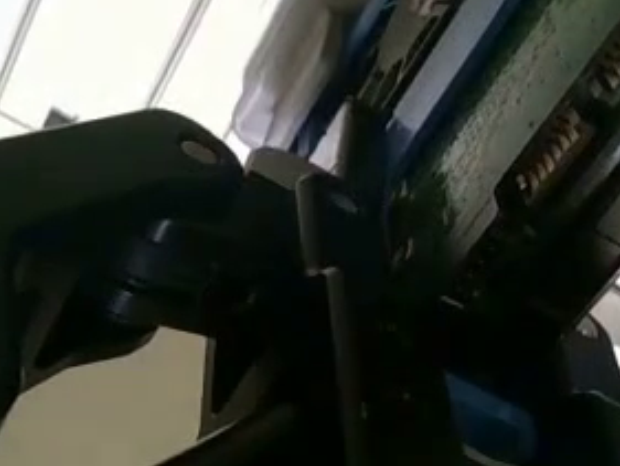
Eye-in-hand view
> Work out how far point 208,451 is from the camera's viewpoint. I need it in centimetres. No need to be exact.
8 centimetres.
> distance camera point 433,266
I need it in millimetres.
118 millimetres.
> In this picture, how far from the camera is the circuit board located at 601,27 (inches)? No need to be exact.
4 inches.
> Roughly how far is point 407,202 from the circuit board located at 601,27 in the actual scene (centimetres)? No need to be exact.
4 centimetres.
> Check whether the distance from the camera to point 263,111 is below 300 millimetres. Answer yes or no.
Yes.
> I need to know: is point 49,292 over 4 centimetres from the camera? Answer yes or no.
Yes.
